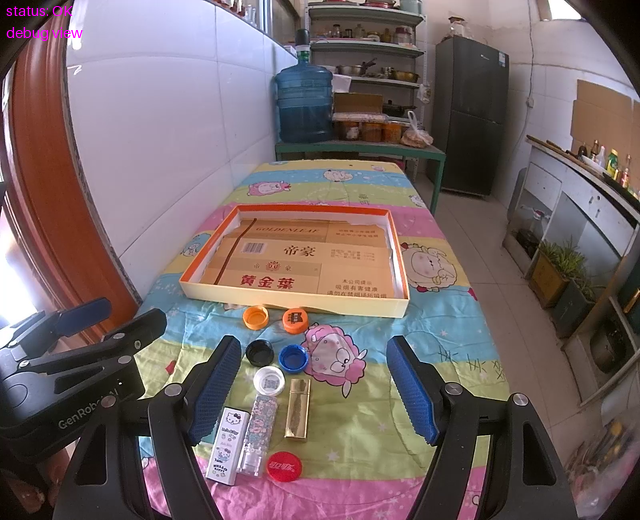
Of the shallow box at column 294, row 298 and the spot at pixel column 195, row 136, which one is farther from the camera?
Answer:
The spot at pixel column 195, row 136.
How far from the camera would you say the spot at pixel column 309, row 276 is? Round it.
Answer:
35 centimetres.
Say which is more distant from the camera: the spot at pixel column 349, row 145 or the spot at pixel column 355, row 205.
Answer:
The spot at pixel column 349, row 145.
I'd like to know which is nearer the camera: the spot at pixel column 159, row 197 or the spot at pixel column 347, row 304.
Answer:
The spot at pixel column 347, row 304.
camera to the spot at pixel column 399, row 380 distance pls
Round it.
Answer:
10 centimetres.
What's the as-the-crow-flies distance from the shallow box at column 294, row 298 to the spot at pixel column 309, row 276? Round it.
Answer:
7 centimetres.
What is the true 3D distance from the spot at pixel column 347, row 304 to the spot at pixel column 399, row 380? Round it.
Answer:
19 centimetres.
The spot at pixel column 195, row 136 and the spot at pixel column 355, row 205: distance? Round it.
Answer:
39 centimetres.
